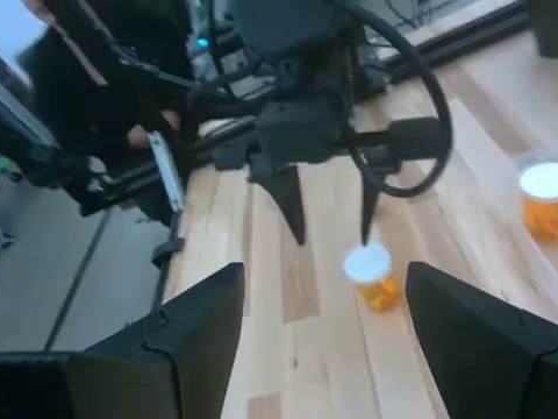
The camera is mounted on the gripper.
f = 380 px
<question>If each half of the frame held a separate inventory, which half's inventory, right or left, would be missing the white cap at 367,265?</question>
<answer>left</answer>
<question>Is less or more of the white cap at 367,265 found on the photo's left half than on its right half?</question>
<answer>less</answer>
